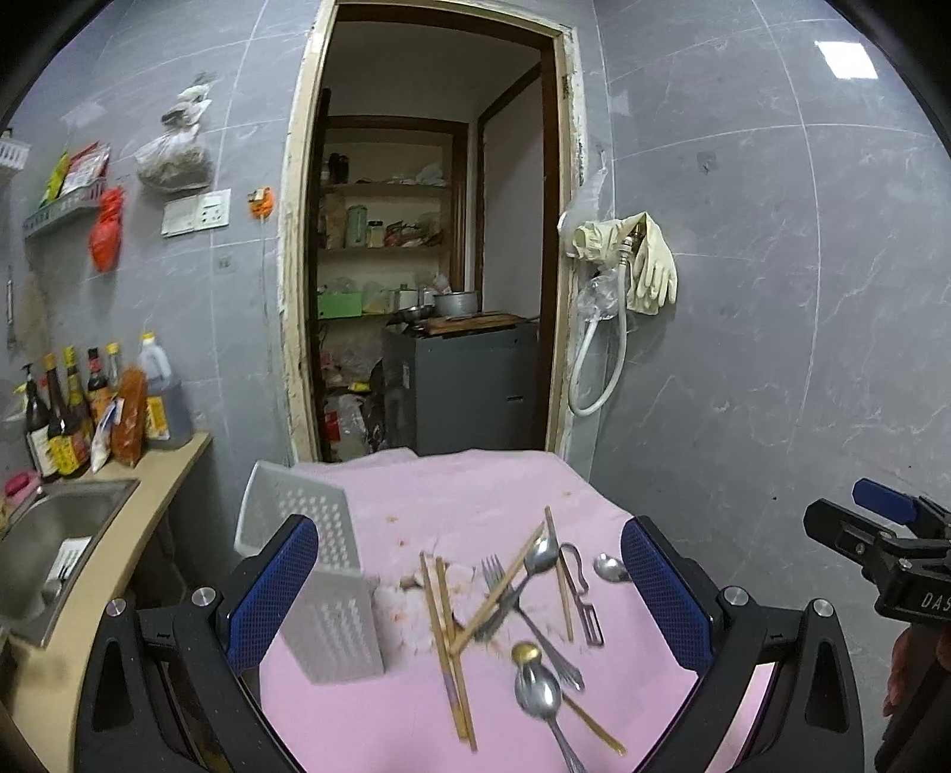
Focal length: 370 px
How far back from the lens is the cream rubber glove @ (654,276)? 695 millimetres
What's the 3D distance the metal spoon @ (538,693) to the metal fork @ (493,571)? 173 millimetres
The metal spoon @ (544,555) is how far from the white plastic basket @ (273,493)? 299 millimetres
